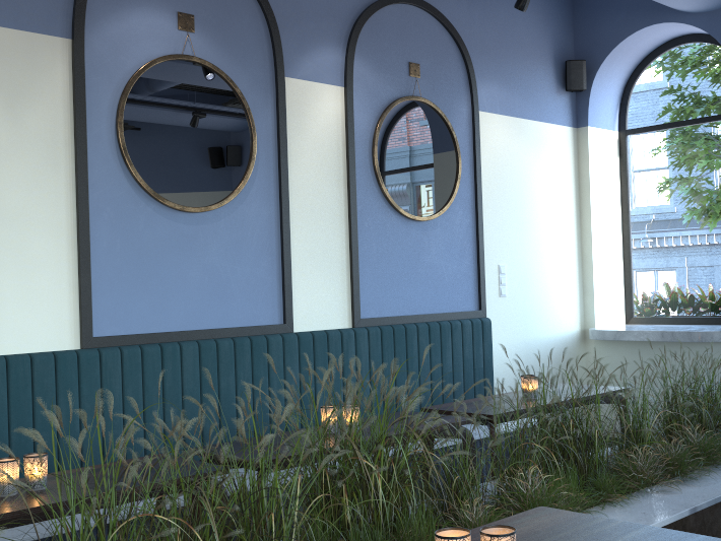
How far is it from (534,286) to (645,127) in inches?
70.4

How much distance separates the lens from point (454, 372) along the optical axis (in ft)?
20.4

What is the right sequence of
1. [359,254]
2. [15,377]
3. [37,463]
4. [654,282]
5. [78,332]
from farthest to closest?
[654,282], [359,254], [78,332], [15,377], [37,463]

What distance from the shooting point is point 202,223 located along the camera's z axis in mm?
5014

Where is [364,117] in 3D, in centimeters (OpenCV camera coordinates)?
(3, -99, 585)

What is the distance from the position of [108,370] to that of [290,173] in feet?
5.36

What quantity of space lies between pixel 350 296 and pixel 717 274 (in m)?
3.24

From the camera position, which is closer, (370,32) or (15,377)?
(15,377)

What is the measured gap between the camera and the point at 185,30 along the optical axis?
498 cm

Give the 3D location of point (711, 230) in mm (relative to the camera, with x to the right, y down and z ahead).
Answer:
(2838, -321, 7125)

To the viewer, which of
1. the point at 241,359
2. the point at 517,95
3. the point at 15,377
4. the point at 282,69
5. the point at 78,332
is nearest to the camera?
the point at 15,377

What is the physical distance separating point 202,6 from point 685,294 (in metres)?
4.52

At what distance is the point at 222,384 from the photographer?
16.3 feet

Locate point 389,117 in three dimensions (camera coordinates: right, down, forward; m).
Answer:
(0.19, -1.02, 5.99)

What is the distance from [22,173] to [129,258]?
67 cm

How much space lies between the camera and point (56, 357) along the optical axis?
4368mm

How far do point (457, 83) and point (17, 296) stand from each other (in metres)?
3.48

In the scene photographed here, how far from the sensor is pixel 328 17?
568 centimetres

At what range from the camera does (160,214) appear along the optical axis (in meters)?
4.84

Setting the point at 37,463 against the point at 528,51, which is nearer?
the point at 37,463

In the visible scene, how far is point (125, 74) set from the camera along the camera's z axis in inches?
186

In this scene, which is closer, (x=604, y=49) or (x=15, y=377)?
(x=15, y=377)

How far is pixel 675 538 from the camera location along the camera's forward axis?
2.20 m
